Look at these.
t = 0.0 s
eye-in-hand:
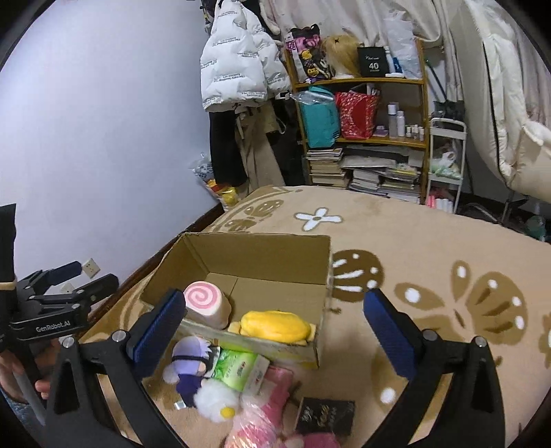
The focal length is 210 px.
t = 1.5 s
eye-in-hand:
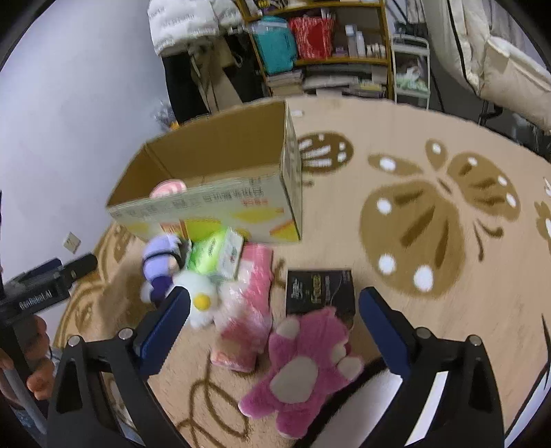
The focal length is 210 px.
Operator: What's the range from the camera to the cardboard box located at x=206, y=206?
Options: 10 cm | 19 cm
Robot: 19 cm
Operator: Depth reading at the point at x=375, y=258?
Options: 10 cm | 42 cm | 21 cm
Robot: 21 cm
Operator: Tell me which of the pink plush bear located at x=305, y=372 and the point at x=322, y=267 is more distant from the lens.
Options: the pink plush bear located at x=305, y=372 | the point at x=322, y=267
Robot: the point at x=322, y=267
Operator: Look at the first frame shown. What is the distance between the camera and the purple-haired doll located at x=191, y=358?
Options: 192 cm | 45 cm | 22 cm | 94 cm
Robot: 22 cm
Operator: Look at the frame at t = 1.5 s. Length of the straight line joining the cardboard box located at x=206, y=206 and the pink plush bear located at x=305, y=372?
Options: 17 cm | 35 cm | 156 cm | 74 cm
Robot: 17 cm
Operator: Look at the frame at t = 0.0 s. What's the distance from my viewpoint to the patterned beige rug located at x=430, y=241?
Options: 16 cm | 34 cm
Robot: 34 cm
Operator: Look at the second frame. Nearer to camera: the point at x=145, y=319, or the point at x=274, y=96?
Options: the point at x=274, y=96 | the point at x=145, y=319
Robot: the point at x=145, y=319
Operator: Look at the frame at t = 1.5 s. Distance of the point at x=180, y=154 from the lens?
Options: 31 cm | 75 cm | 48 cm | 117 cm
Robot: 31 cm
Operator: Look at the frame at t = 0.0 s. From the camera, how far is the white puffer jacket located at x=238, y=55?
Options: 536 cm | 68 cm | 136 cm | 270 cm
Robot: 68 cm
